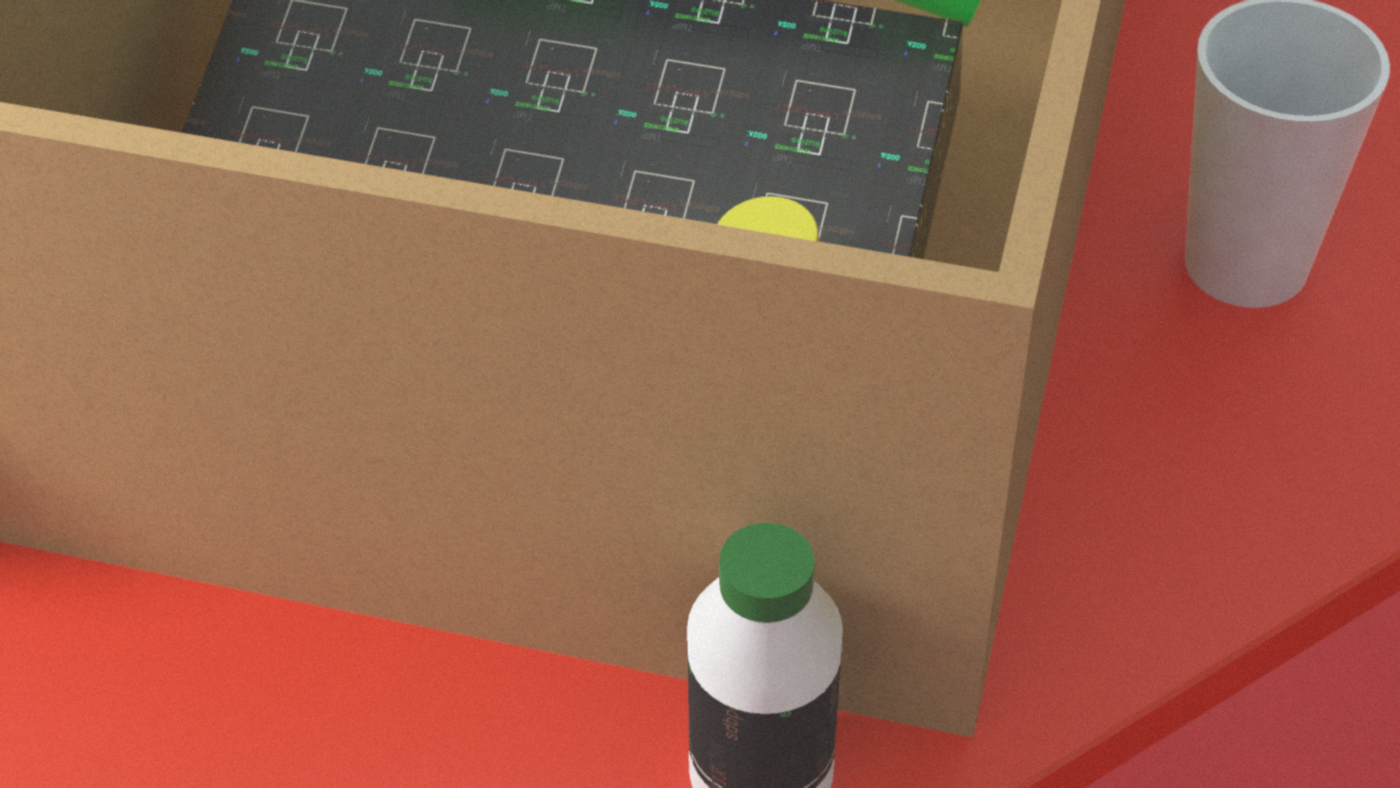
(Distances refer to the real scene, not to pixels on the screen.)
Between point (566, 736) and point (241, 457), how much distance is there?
0.151 m

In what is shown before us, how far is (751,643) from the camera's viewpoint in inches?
30.89

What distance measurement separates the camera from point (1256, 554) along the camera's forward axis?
3.054ft

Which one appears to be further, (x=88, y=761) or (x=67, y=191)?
(x=88, y=761)

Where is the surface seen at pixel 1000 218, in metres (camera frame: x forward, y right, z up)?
(1.047, 0.127, 0.074)

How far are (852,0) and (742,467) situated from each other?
15.95 inches

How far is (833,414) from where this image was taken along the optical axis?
768 millimetres

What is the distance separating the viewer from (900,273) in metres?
0.722

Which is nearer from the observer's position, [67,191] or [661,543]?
[67,191]

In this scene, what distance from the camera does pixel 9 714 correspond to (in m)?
0.885

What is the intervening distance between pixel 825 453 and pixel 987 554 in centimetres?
6.5

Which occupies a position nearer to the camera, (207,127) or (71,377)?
(71,377)

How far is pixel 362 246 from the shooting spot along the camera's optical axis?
0.763 metres

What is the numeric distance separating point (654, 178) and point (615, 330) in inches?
7.85

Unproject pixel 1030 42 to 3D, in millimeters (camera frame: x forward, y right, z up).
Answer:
(1122, 150, 159)

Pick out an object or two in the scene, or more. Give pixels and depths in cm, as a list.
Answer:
- bottle (763, 667): 78.7 cm

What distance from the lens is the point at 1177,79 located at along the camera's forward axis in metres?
1.109

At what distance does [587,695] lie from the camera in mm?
889
